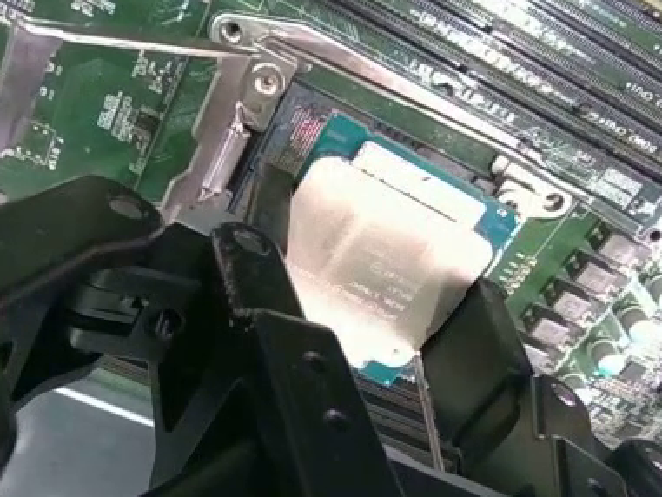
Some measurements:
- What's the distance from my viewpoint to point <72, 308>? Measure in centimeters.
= 9.9
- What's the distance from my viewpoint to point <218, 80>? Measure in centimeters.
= 16.6
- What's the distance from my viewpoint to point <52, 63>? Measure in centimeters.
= 17.0
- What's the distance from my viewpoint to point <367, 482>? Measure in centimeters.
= 7.2
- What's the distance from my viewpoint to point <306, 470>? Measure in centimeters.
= 7.0
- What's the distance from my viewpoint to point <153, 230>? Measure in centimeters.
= 10.5
